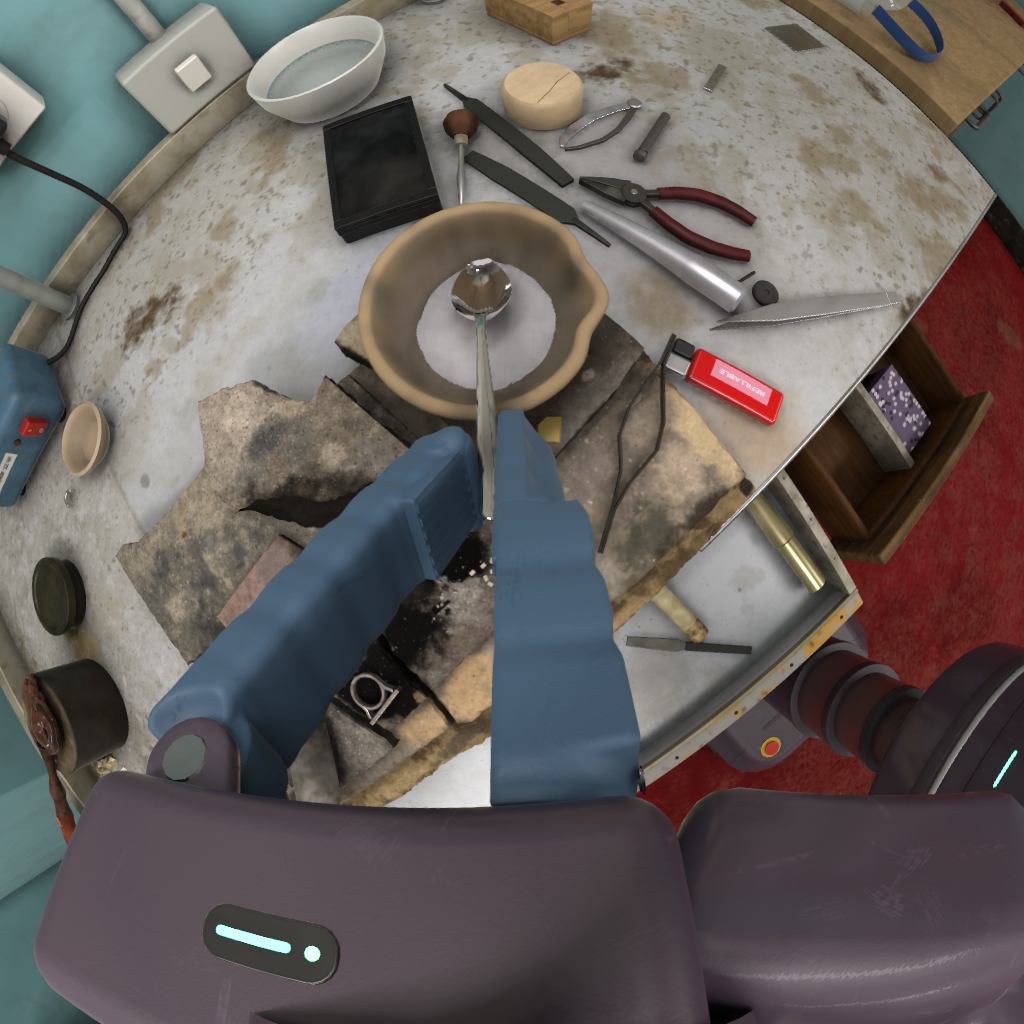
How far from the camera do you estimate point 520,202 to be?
0.284 metres

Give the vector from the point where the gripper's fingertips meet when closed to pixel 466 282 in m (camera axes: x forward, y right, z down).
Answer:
(0.028, -0.019, -0.089)

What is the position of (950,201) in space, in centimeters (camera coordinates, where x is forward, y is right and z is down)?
(25.8, 41.5, -29.4)

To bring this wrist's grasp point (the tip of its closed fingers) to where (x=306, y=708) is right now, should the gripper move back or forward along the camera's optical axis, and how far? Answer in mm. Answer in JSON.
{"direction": "back", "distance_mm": 87}

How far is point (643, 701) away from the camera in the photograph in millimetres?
431

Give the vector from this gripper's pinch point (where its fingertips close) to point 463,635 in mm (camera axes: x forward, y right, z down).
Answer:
(56, -22, 88)

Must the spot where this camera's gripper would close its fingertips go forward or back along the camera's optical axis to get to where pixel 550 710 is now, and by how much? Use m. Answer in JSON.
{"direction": "back", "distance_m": 0.124}

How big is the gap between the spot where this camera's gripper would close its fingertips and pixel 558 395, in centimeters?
6.4

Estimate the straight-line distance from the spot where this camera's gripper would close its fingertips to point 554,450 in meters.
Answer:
0.053

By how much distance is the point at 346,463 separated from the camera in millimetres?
231

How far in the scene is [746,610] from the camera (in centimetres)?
42.5

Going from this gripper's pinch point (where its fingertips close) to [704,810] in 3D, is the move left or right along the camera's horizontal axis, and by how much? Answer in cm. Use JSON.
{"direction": "right", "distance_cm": 3.4}

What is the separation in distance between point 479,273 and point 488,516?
134 millimetres

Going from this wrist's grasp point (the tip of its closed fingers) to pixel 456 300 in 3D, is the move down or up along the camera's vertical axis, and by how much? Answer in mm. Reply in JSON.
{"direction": "up", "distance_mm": 76}

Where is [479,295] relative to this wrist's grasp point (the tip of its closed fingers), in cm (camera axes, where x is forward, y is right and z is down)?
(2.8, -1.2, -8.1)

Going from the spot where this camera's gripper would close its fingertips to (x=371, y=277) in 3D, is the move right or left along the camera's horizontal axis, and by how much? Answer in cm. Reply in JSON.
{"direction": "left", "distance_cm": 6.1}

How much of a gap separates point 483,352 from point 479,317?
0.020 m

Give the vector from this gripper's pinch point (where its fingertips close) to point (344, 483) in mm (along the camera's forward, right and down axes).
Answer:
(39, -79, 9)

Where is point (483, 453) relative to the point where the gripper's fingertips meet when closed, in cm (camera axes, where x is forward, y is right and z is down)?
(-1.6, -0.7, 0.2)
